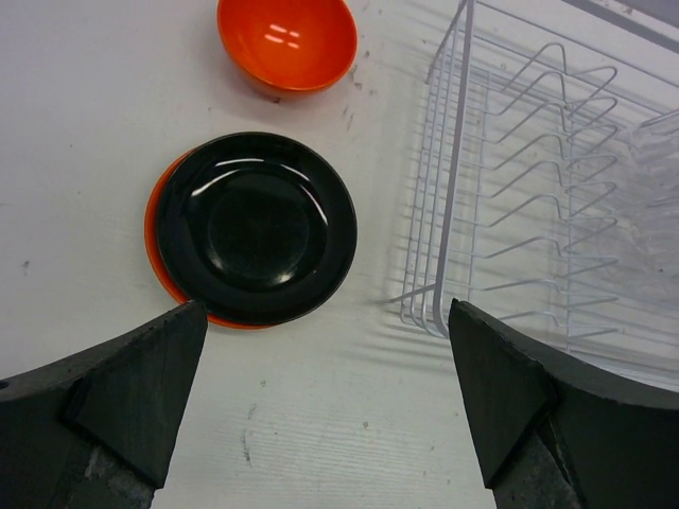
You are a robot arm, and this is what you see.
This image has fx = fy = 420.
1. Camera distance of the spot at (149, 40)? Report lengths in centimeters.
around 35 cm
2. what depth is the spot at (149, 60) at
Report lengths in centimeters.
around 35 cm
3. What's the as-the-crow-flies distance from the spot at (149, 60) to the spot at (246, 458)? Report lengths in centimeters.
around 33 cm
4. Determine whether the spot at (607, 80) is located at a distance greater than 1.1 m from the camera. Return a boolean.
false
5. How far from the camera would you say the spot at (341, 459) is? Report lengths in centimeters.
around 33 cm
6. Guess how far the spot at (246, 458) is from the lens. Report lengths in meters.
around 0.31 m
